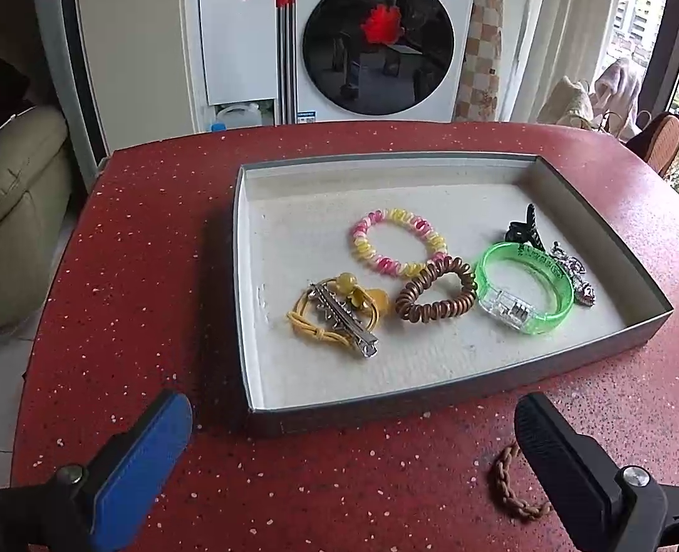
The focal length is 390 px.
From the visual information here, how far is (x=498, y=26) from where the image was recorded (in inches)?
43.21

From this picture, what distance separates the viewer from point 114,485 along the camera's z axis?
0.063 meters

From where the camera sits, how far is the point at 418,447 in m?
0.182

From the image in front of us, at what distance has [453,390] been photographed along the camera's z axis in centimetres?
17.7

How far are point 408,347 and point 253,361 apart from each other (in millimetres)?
89

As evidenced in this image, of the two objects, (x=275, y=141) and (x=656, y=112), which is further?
(x=656, y=112)

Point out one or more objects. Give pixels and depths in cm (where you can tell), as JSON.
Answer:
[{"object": "washing machine", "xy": [379, 22], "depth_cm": 100.5}, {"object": "pink-yellow bead bracelet", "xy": [398, 242]}, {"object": "grey tray", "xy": [398, 405], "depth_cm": 17.6}, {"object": "brown coil hair tie", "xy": [435, 298]}, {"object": "silver clip", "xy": [338, 317], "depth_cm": 22.6}, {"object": "green bangle", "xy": [526, 289]}]

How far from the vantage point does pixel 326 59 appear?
42.17 inches

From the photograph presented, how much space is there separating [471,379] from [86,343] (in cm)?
23.7

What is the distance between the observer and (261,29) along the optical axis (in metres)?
0.988

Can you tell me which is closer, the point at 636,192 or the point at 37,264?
the point at 636,192

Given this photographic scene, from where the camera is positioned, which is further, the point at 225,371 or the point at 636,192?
the point at 636,192

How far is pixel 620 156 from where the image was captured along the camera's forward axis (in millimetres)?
458

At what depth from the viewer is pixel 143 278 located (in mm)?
260

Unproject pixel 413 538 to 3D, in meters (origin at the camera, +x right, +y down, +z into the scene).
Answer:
(0.034, 0.122, 0.148)

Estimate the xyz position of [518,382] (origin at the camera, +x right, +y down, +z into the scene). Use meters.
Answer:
(0.101, 0.060, 0.196)

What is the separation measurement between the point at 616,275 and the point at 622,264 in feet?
0.036

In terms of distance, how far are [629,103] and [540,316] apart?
2.967 ft
